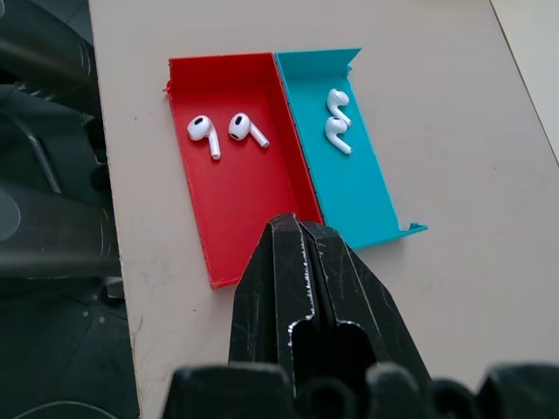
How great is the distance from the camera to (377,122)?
0.941 feet

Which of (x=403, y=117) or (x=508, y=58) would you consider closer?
(x=403, y=117)

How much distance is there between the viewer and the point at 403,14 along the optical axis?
33.0 centimetres

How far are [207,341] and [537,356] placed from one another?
0.247 metres

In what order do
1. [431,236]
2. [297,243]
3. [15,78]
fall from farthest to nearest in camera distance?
1. [15,78]
2. [431,236]
3. [297,243]

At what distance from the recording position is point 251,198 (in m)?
0.240

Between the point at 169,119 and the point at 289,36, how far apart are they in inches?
5.06

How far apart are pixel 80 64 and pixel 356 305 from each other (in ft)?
1.758

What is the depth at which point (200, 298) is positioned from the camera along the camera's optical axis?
8.55 inches

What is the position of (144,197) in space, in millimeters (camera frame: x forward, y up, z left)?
(225, 7, 85)

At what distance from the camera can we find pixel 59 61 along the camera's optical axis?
1.416 feet

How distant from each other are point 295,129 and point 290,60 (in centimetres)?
6.1

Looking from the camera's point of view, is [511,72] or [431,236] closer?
[431,236]

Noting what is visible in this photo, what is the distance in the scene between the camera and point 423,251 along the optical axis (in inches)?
10.29

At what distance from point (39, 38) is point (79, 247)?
0.827ft

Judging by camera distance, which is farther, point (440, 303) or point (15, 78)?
point (15, 78)

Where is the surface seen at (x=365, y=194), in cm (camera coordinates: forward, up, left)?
(26.2, 1.0, -6.9)

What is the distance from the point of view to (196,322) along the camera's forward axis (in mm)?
213

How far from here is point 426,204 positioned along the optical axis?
274 millimetres

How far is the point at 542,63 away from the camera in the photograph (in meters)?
0.357

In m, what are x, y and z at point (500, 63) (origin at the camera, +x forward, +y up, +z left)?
(0.343, 0.145, -0.227)

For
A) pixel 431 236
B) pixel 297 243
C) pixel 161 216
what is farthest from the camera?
pixel 431 236

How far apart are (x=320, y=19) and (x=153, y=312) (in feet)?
0.901
